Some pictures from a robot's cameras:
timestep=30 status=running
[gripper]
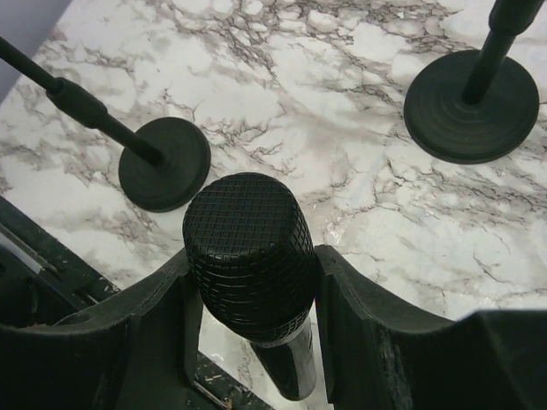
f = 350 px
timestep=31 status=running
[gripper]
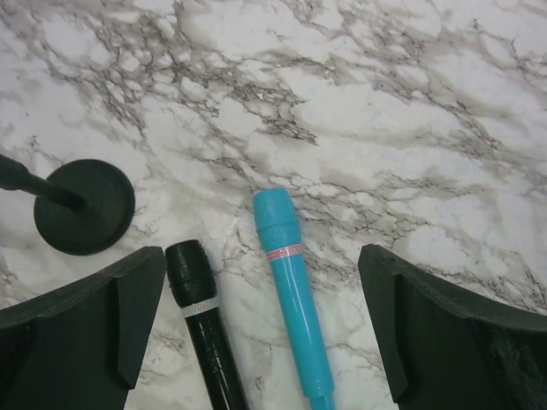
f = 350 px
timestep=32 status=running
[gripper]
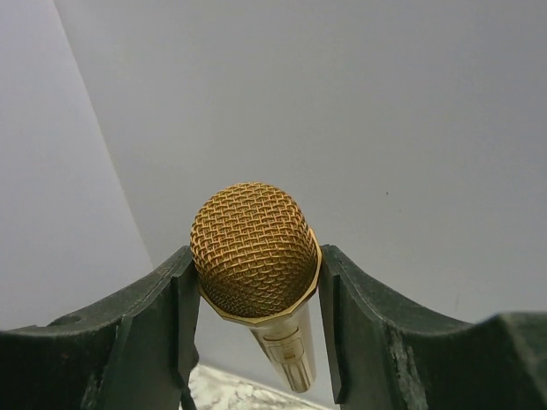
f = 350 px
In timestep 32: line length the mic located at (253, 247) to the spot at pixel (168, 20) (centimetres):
55
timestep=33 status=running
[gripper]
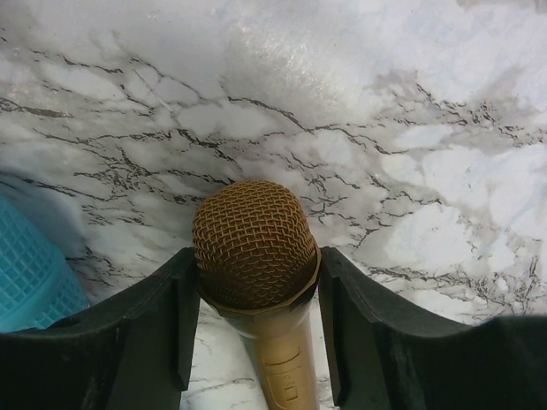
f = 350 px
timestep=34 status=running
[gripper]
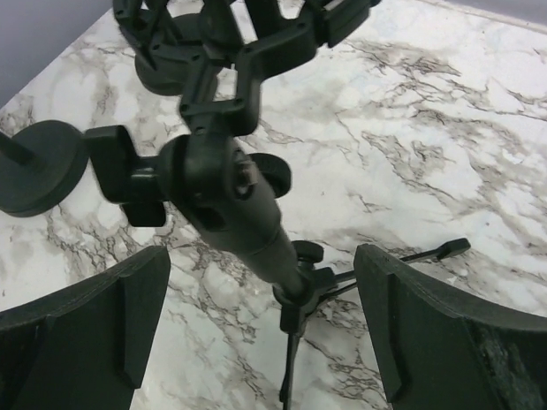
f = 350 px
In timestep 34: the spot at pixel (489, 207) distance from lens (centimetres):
25
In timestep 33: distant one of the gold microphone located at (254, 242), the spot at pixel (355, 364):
gold microphone located at (254, 242)
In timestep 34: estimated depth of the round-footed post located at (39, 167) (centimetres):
34
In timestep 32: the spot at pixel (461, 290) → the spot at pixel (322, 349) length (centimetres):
30
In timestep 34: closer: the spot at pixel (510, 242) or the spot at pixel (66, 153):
spot at pixel (510, 242)
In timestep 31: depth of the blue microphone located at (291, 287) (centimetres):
33
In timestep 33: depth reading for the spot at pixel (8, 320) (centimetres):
10
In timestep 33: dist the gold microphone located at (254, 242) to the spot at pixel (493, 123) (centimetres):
13
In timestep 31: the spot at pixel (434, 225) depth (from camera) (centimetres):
37
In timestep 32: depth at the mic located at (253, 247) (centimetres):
11
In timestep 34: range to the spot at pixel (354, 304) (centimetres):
24
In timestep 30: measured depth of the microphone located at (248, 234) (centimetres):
10
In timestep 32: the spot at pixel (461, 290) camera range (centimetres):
48
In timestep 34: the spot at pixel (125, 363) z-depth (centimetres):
11
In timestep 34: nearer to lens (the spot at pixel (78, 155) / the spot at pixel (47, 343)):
spot at pixel (47, 343)
